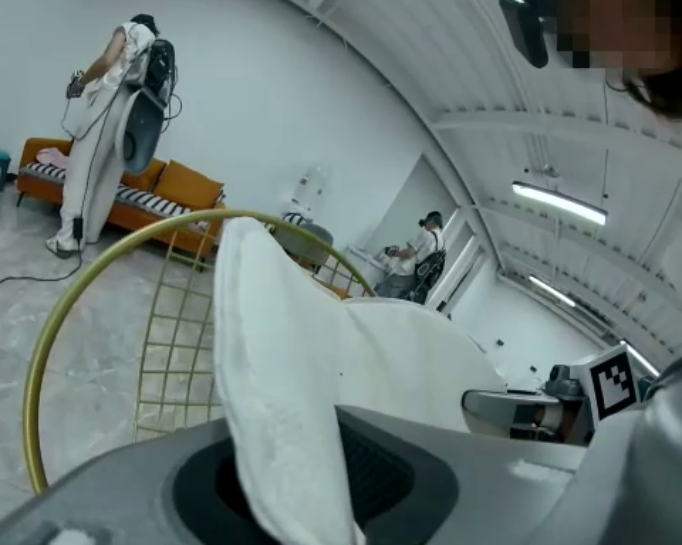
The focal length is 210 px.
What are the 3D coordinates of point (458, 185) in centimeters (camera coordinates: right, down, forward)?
(192.7, -145.0, 333.5)

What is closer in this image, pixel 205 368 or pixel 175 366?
pixel 175 366

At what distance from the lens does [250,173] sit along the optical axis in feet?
6.109

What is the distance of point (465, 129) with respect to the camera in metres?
2.382

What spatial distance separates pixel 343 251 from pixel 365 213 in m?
0.550

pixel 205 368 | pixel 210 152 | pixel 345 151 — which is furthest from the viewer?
pixel 345 151

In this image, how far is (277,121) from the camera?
1.797 metres

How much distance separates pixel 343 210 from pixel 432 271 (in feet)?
4.058

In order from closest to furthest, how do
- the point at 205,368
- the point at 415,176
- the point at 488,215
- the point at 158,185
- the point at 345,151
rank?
the point at 205,368
the point at 158,185
the point at 345,151
the point at 415,176
the point at 488,215

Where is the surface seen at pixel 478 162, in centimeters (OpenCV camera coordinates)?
(199.6, -161.5, 280.8)

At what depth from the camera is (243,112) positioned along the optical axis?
1.618 metres

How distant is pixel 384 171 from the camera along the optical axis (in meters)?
2.566

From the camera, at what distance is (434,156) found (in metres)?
2.865

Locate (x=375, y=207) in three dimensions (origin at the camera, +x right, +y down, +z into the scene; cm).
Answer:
(44.3, -81.4, 271.6)

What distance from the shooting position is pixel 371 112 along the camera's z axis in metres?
2.197

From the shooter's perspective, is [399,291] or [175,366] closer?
[175,366]

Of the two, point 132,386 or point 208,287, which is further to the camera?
point 208,287

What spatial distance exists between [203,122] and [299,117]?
2.885ft

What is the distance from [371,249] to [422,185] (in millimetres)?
1207

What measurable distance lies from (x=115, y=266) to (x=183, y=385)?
0.907 meters

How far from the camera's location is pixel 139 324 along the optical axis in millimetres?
691

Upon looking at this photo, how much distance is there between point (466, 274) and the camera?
4.787 m

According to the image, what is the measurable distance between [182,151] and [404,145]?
244.8 cm
